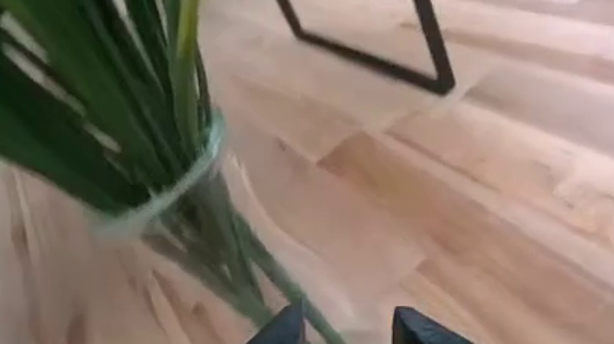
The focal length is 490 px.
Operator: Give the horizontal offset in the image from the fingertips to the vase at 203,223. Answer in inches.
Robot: 1.5 in left
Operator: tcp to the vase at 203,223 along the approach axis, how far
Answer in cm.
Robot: 2.4 cm
